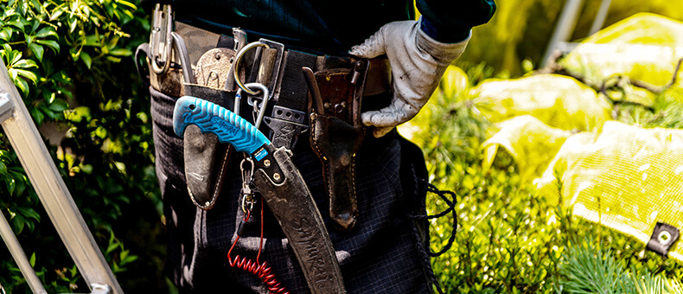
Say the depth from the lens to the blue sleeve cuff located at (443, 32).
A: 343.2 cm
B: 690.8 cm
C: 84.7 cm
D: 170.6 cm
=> C
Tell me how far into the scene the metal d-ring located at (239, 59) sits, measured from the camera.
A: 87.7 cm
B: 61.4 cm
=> A
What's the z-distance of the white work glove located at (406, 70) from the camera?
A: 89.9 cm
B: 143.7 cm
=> A
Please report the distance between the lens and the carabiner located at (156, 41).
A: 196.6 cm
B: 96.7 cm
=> B
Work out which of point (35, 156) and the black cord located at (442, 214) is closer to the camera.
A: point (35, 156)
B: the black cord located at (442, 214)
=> A
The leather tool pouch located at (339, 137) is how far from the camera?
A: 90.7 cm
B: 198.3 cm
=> A
